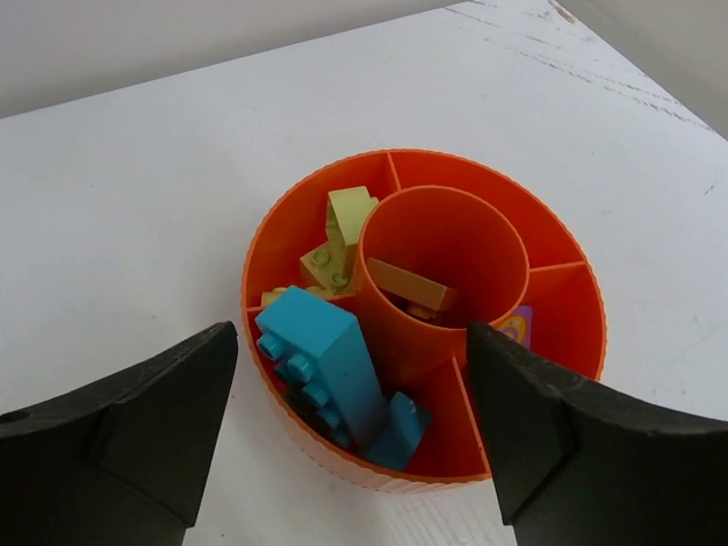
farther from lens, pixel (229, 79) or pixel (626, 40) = Pixel (626, 40)
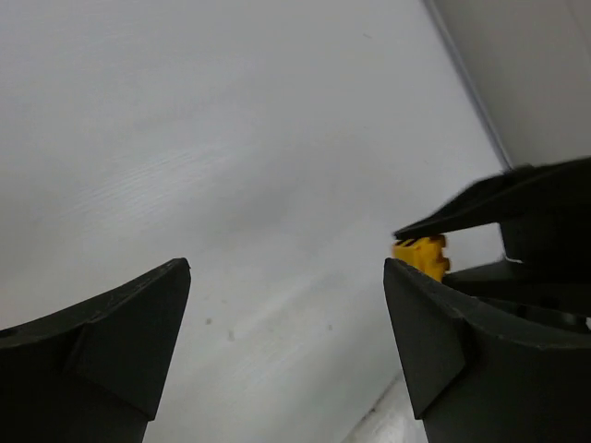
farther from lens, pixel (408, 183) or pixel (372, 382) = Pixel (408, 183)
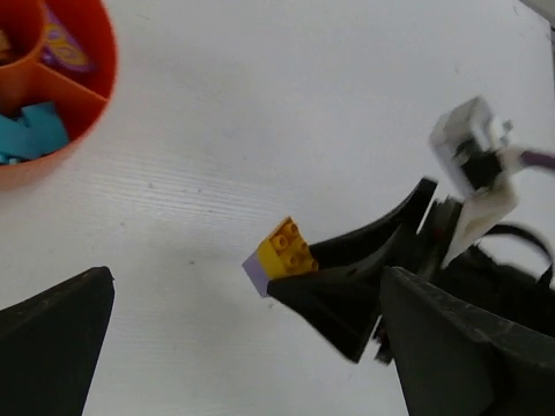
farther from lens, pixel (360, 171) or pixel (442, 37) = Pixel (442, 37)
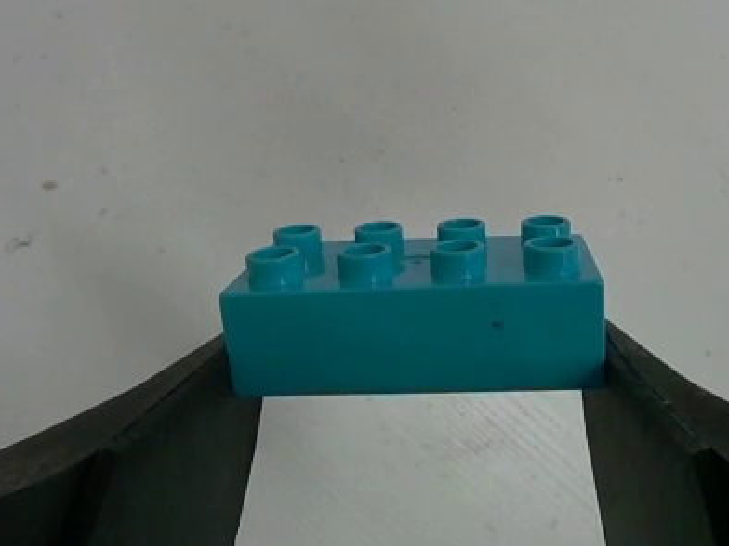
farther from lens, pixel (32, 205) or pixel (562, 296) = Pixel (32, 205)
